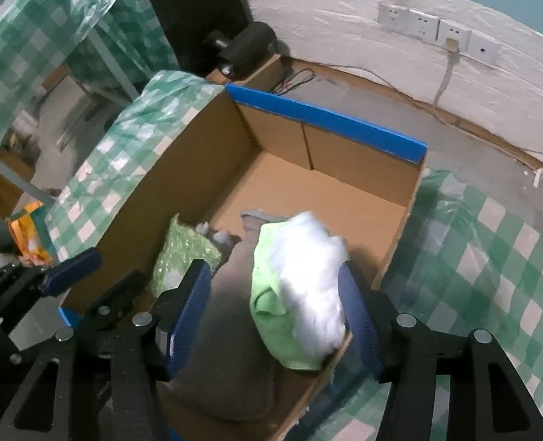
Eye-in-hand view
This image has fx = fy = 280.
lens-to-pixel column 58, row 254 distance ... 378 millimetres.
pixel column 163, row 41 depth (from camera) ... 467 millimetres.
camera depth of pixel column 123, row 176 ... 422 millimetres.
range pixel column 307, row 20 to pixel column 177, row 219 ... 809 millimetres.
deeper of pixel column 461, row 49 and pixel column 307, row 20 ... Pixel column 307, row 20.
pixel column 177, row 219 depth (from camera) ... 288 millimetres.
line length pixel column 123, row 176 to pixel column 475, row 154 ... 910 millimetres.
